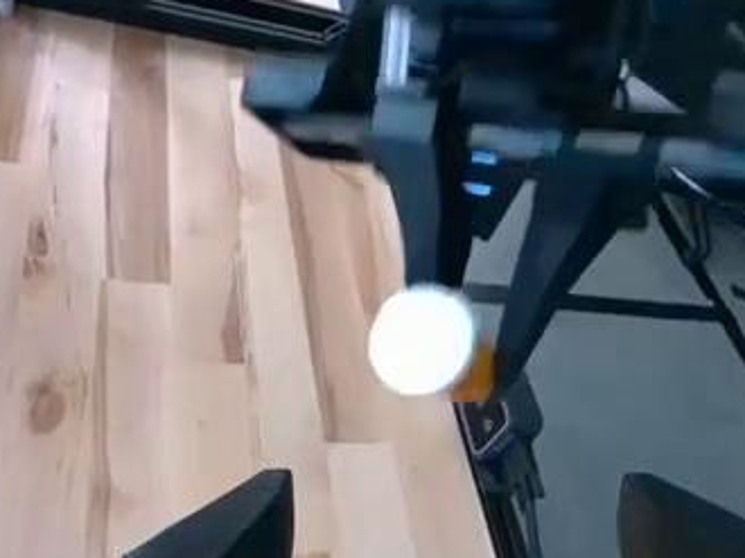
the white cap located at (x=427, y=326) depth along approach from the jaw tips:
9.4cm
